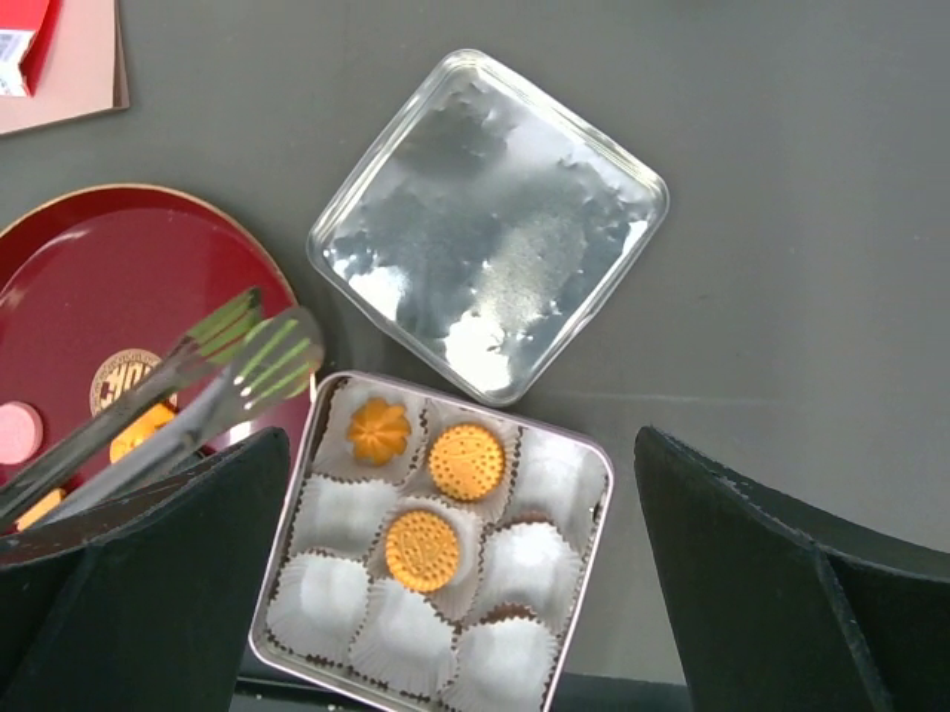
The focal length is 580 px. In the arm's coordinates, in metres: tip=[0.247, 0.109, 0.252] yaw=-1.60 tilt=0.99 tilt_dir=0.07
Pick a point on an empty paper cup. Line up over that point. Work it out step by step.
Empty paper cup: at (552, 478)
Where the gripper would land: (517, 430)
Error right in the image ≈ 0.022 m
Error up in the image ≈ -0.030 m
Image right, in the arm's axes = (cos(yaw), sin(yaw)) = (cos(-1.60), sin(-1.60)) = (-0.029, -1.000)
Image up, in the arm's axes = (-sin(yaw), cos(yaw)) = (1.000, -0.029)
Move = error right * image right + error up * image up = 0.022 * (-0.029, -1.000) + (-0.030) * (1.000, -0.029) = (-0.031, -0.021) m
New position = tip + move = (0.247, 0.109) + (-0.031, -0.021) = (0.216, 0.088) m
Length of the move = sqrt((-0.031)^2 + (-0.021)^2) = 0.037 m
Lined up before the move (within 0.02 m)? 0.037 >= 0.02, so no
